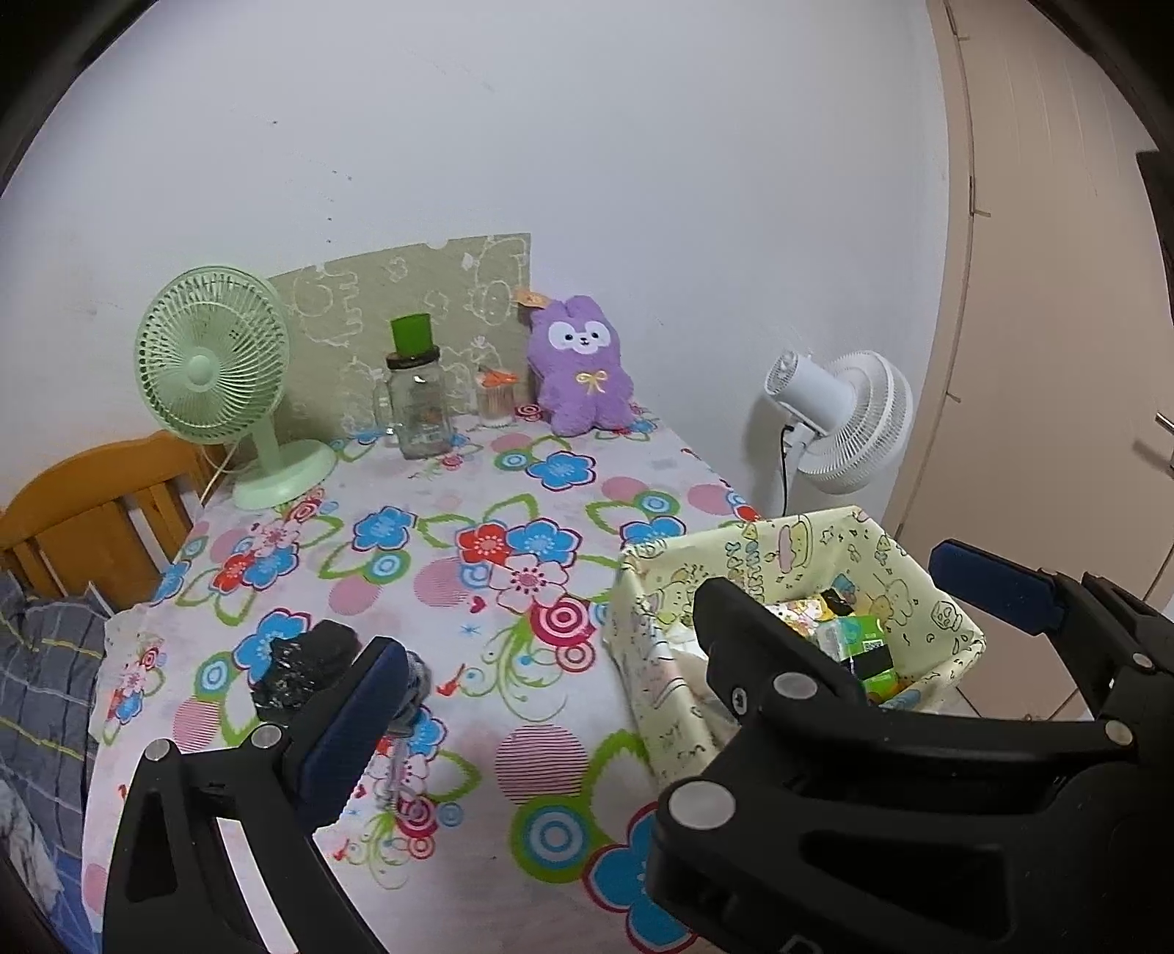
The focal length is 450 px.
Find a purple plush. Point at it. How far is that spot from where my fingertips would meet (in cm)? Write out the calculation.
Where the fingertips would meet: pixel (590, 630), depth ≈ 13.1 cm
Purple plush: pixel (584, 368), depth ≈ 59.4 cm
Forward = object depth - fingertip depth = 59.4 - 13.1 = 46.3 cm
Right of the fingertips ≈ -1.0 cm
Down from the fingertips ≈ -23.2 cm
Distance = sqrt(forward^2 + right^2 + down^2) = sqrt(46.3^2 + (-1.0)^2 + (-23.2)^2) = 51.8 cm
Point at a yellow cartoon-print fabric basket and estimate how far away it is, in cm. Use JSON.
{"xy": [742, 544], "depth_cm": 27.9}
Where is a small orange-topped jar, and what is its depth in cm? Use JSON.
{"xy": [496, 397], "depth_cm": 61.9}
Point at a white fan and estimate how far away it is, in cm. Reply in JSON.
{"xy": [844, 419], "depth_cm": 69.9}
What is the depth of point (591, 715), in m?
0.274
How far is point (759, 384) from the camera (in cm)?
85.2
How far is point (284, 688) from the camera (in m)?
0.243
